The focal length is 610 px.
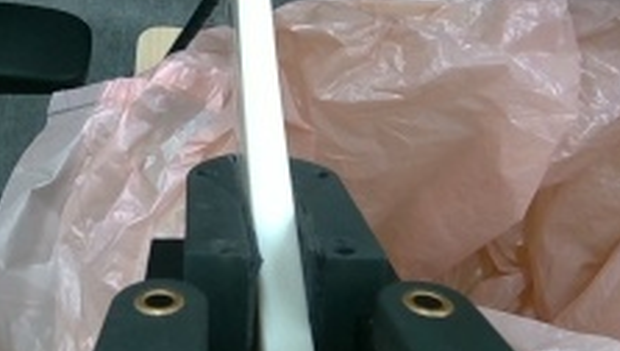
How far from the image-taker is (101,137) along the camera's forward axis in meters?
0.194

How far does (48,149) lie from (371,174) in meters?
0.108

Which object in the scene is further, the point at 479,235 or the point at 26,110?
the point at 26,110

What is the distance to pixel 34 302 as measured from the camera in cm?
17.9

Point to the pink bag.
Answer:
[479,112]

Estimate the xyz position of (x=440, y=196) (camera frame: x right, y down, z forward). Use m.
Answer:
(0.042, 0.007, 0.210)

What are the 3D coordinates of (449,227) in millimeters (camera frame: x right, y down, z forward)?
(46, 17, 217)

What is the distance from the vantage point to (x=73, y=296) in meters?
0.179

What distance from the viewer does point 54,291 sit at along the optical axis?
0.180m

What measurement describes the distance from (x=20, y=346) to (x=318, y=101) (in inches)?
4.69

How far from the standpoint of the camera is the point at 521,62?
190mm

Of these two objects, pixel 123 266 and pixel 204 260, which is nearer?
pixel 204 260

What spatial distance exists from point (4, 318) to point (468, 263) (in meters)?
0.177

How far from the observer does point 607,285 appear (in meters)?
0.226

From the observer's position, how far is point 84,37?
48.8 centimetres

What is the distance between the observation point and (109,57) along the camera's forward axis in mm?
1377

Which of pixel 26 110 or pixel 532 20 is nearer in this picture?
pixel 532 20
